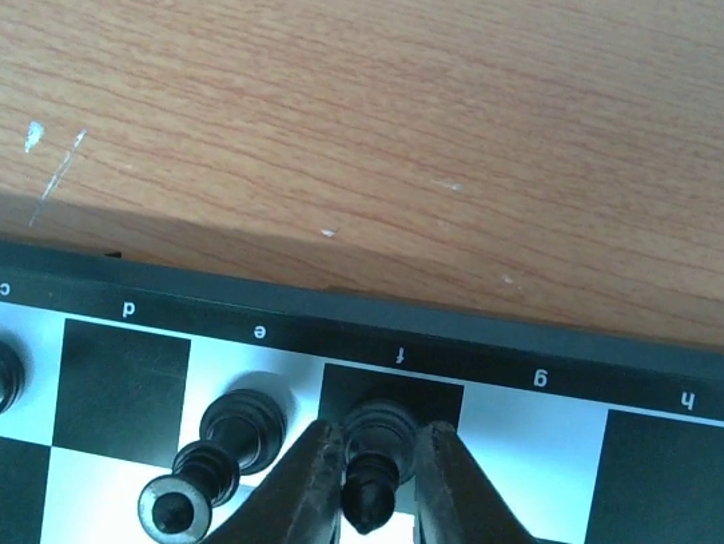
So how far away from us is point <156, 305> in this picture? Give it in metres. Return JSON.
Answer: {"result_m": 0.122}
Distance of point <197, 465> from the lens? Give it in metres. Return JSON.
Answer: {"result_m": 0.092}
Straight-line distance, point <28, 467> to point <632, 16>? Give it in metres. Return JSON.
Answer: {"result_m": 0.182}
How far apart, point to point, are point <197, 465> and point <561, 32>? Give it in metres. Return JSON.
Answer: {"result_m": 0.124}
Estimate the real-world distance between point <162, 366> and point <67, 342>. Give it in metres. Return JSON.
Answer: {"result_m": 0.024}
